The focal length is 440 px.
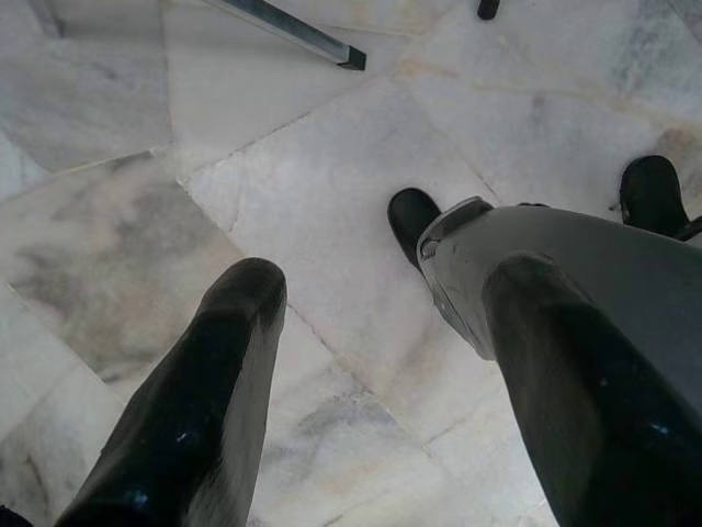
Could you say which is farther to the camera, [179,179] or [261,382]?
[179,179]

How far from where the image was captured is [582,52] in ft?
1.816

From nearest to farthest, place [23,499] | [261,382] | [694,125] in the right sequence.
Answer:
[261,382] < [694,125] < [23,499]

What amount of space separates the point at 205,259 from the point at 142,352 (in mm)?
171

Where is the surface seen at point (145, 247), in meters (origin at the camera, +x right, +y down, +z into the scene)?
(-0.285, -0.023, 0.609)

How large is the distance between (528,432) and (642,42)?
0.657 m

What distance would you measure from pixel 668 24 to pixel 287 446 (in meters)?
0.763

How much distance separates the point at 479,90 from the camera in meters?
0.564

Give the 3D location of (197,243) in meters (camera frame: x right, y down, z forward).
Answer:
(-0.209, -0.029, 0.606)

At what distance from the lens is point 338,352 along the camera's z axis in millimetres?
619

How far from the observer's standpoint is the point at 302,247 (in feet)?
1.976

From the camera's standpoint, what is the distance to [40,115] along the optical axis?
1.920ft

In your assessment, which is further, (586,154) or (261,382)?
(586,154)

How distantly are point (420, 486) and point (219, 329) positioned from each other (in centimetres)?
67.0

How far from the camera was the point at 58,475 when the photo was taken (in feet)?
2.194

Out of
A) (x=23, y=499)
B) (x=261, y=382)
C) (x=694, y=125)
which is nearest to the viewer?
(x=261, y=382)

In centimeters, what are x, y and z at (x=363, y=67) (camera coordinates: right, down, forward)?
(1.9, -25.3, 56.1)

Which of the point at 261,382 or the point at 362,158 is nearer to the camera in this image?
the point at 261,382

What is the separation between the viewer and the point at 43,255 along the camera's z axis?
2.028 feet

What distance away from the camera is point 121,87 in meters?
0.574

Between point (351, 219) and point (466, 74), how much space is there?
0.240 m

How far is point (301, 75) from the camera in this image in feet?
1.856

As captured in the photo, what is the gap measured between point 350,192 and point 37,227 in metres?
0.445
